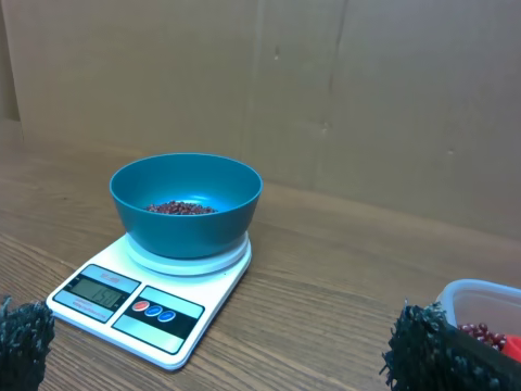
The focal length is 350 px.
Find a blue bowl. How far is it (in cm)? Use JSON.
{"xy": [208, 179], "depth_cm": 46.7}
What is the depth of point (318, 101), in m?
0.586
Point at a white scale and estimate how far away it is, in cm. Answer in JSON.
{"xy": [140, 298], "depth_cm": 33.8}
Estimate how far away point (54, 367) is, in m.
0.286
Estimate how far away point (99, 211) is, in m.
0.529
